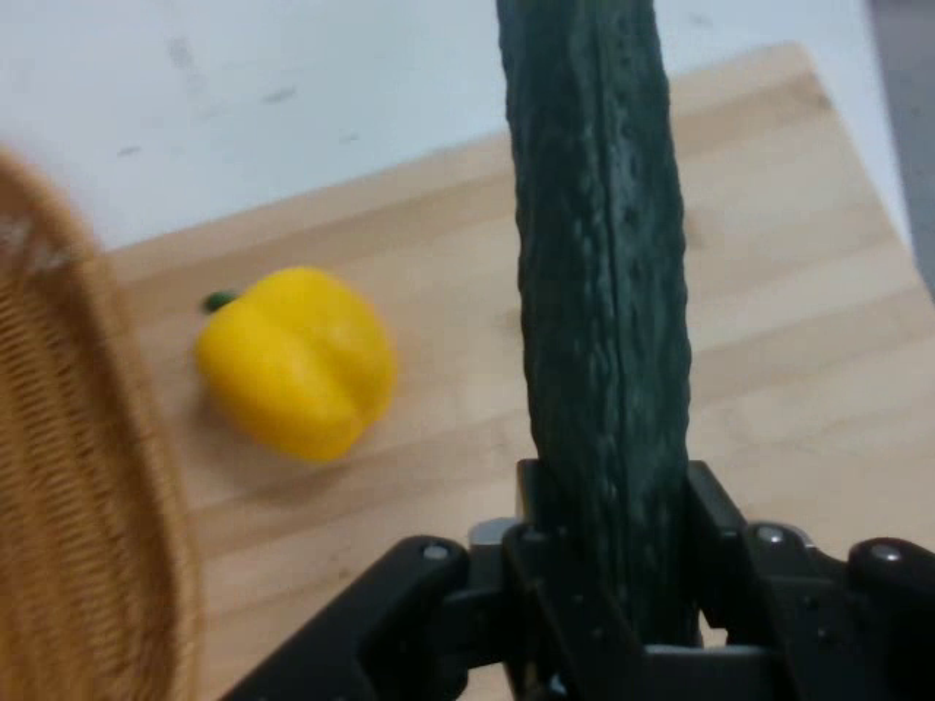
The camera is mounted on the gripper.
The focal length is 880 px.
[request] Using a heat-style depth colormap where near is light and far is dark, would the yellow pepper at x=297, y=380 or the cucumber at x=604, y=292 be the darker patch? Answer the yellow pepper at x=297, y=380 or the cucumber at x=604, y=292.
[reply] the yellow pepper
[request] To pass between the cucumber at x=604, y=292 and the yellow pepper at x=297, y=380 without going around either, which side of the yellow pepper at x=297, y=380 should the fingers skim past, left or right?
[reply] right
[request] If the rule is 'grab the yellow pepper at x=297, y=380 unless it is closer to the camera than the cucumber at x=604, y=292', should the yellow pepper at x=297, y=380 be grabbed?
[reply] yes
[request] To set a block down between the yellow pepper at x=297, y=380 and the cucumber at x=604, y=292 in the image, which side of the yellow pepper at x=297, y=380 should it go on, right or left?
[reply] right
